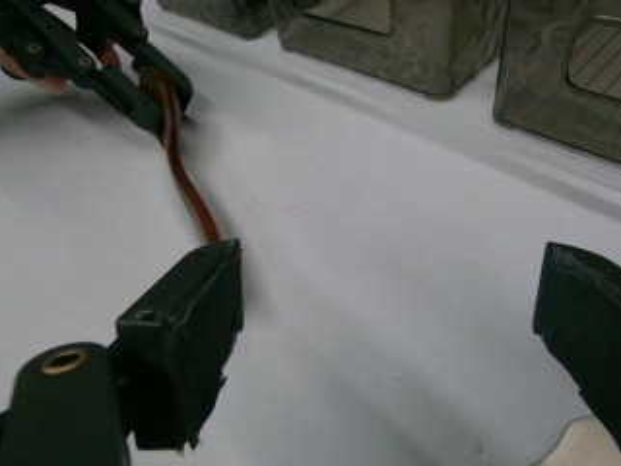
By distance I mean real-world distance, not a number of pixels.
The distance separating pixel x=288, y=84 and pixel x=404, y=412 is roughly 223 mm.
Along the camera's viewing axis, pixel x=63, y=133 is 303 mm out.
Measured in 3D, the distance from pixel x=495, y=39 to pixel x=369, y=338 is 200 mm.
The distance from the camera to pixel x=404, y=412 is 134 mm.
The actual distance between pixel x=63, y=133 and pixel x=10, y=191 is close to 57 mm.
Pixel x=495, y=39 and pixel x=198, y=301 differ in depth, and the closer of them is pixel x=198, y=301.
